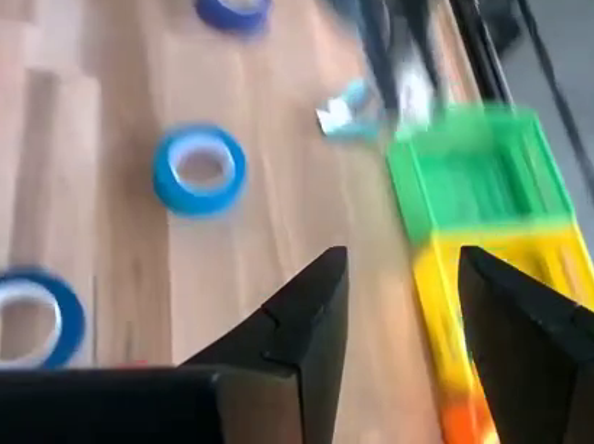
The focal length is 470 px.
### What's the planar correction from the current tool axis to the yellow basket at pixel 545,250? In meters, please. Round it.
0.15 meters right; 0.15 meters down.

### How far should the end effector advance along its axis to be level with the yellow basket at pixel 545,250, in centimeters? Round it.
Approx. 28 centimeters.

